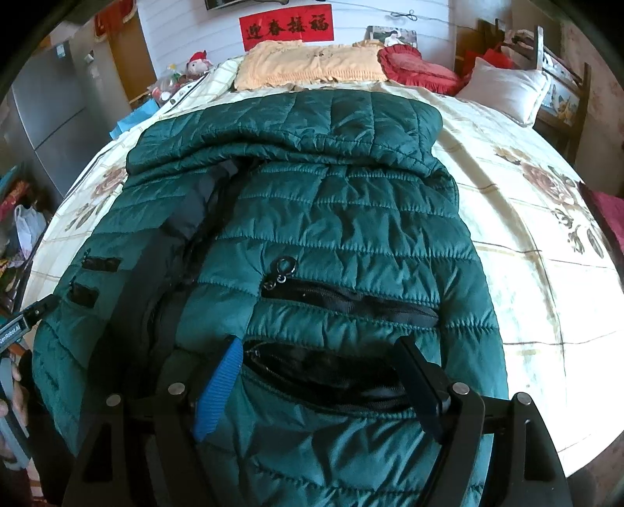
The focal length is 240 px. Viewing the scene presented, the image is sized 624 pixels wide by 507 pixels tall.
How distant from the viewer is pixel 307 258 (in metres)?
0.154

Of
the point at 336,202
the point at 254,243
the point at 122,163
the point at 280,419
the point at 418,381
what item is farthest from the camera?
the point at 122,163

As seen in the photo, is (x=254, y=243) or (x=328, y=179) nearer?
(x=254, y=243)

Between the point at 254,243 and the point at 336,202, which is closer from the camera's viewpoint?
the point at 254,243

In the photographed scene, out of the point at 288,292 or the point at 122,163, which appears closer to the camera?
the point at 288,292

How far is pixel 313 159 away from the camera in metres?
0.221

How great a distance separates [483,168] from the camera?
234 millimetres

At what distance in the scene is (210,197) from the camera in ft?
0.682

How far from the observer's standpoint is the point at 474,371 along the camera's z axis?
0.329 feet

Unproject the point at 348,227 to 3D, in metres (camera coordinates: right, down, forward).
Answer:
(0.024, -0.035, 0.166)

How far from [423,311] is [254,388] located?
0.103m

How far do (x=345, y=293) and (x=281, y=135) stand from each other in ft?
0.551

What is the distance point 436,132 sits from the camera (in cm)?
23.9

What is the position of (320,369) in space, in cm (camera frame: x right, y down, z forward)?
(0.3, 4.7, 11.8)

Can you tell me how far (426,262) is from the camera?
144 mm

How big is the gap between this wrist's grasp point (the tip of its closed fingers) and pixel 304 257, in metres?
0.056

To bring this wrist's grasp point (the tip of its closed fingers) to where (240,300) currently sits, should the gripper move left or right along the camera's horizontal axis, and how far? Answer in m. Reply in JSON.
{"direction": "left", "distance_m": 0.046}

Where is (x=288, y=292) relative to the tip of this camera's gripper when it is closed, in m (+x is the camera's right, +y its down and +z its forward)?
(-0.016, -0.027, 0.014)

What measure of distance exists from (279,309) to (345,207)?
9.5 centimetres

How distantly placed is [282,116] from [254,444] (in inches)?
10.82

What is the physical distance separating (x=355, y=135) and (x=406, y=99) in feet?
0.466

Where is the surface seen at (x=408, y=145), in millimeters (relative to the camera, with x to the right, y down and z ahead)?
(89, -124, 191)

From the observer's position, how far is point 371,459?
0.281ft

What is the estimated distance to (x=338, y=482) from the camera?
81 millimetres

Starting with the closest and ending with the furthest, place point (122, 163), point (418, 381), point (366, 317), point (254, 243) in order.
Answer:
point (418, 381), point (366, 317), point (254, 243), point (122, 163)

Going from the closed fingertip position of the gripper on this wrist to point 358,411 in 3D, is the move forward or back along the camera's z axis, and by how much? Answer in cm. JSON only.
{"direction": "back", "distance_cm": 2.6}

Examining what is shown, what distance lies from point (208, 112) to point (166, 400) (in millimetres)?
348
